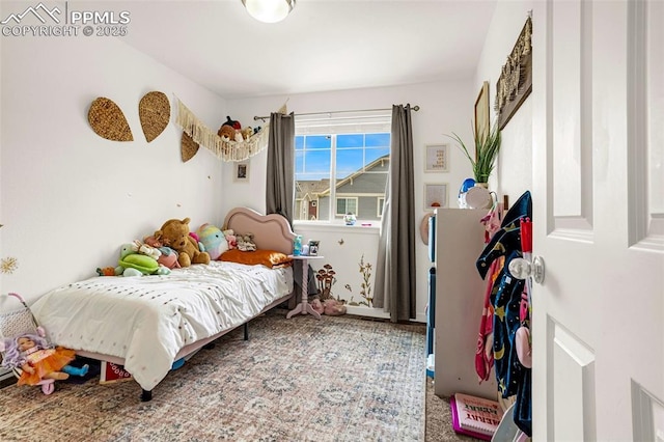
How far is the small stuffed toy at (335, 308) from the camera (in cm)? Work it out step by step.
Opposite edges: (322, 307), (346, 307)
True size ≈ 26.7 cm
Apparent size = 346 - 322 = 24 px
Focal length ≈ 310 px
Depth = focal length · true size / apparent size = 310 · 26.7 / 24 = 344.9 cm
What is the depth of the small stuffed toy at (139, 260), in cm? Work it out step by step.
Opposite edges: (115, 267), (164, 266)
True size ≈ 40.7 cm
Apparent size = √((164 - 115)² + (267 - 266)²) = 49 px
Depth = focal length · true size / apparent size = 310 · 40.7 / 49 = 257.5 cm
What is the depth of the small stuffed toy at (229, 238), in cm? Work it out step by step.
Opposite edges: (227, 229), (234, 248)
True size ≈ 24.1 cm
Apparent size = √((234 - 227)² + (248 - 229)²) = 20 px
Depth = focal length · true size / apparent size = 310 · 24.1 / 20 = 373.6 cm
